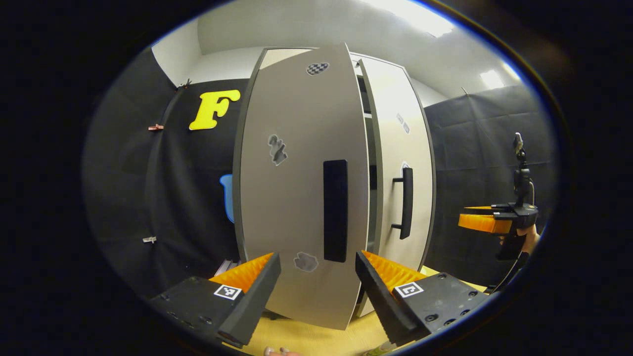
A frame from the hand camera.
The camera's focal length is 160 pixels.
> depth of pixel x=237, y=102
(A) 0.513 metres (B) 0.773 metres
(B) 0.773 metres
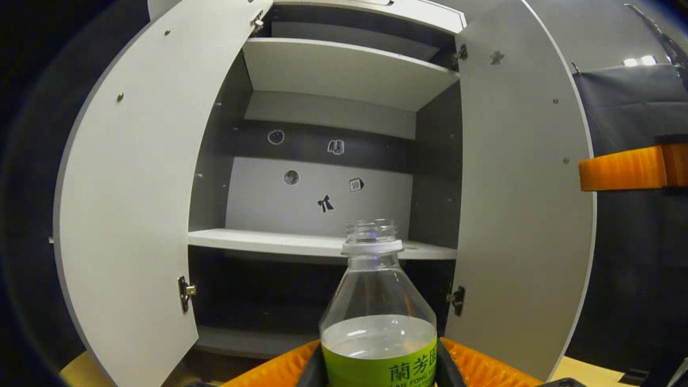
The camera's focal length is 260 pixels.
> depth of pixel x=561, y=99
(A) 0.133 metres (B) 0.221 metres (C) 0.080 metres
(B) 0.221 metres
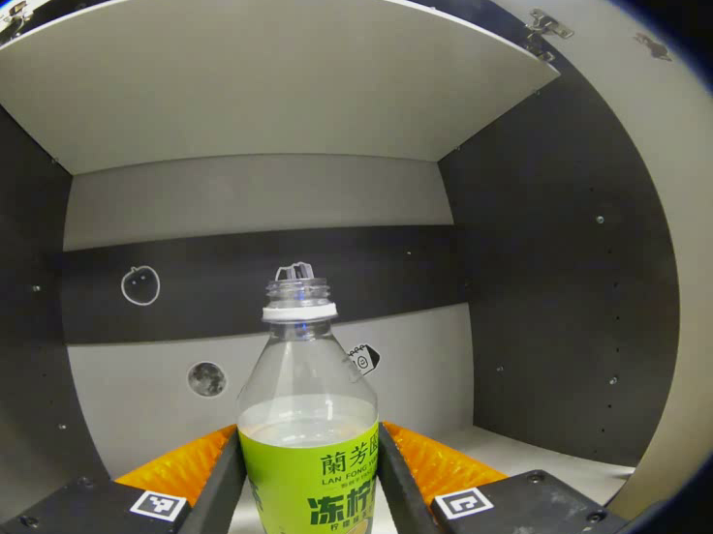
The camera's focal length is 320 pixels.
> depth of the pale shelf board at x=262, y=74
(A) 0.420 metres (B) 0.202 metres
(B) 0.202 metres
